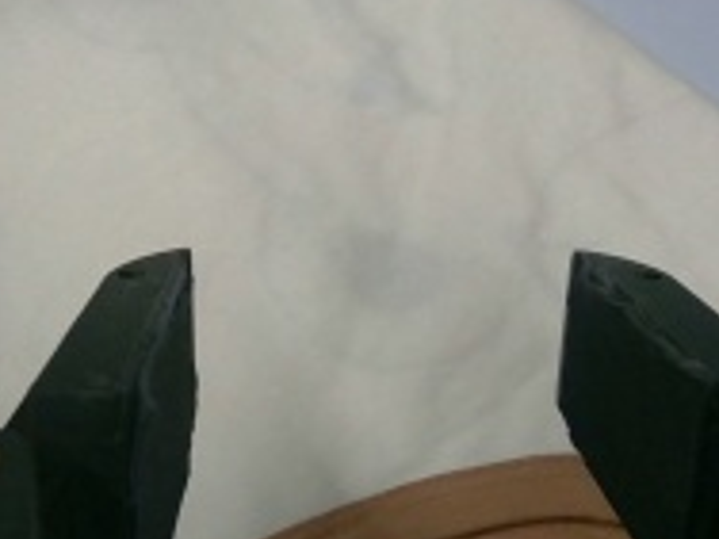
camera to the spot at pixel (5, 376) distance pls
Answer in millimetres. 162 millimetres
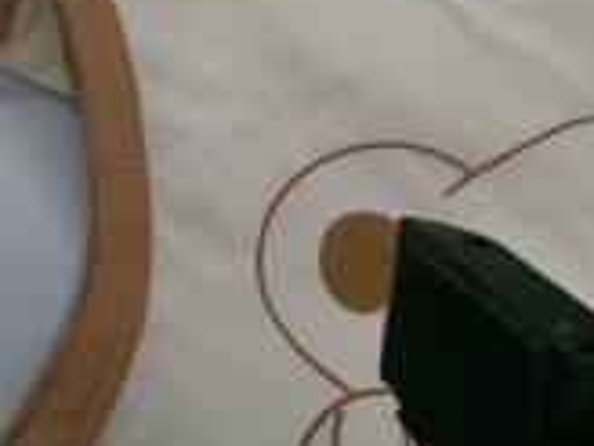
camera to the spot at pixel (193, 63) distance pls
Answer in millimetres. 179 millimetres
